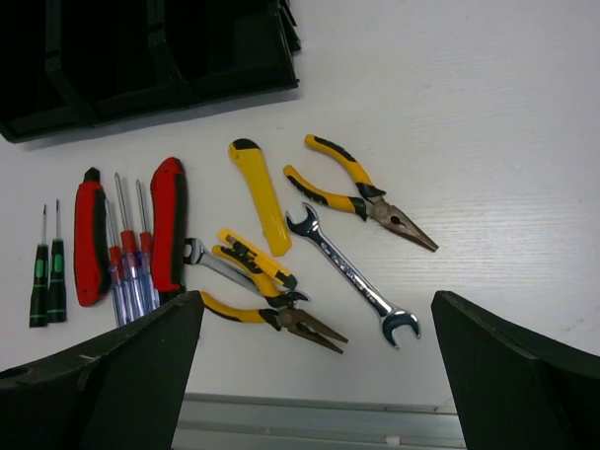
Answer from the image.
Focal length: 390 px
Q1. Suppose the silver wrench at (393, 316) is pushed on its left side, camera view. Does it slide toward the screwdriver at (37, 320)?
A1. no

Q2. Coming at the screwdriver at (37, 320) from the side opposite the silver wrench at (393, 316): is that the left or right in the camera image?
A2. left

